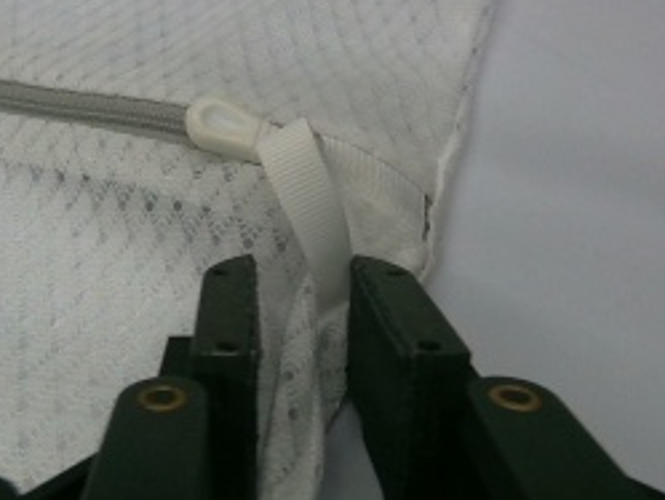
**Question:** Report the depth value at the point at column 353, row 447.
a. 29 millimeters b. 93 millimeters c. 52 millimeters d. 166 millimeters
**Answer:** b

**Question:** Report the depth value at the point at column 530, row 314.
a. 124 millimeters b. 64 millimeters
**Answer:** a

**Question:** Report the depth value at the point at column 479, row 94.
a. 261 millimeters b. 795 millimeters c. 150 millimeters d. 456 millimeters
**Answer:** c

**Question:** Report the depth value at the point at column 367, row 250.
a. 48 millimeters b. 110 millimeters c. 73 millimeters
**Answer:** b

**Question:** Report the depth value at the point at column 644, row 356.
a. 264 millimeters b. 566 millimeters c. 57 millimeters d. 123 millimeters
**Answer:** d

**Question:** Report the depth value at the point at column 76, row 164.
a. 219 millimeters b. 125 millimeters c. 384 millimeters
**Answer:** b

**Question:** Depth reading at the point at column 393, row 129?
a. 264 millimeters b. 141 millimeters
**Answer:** b

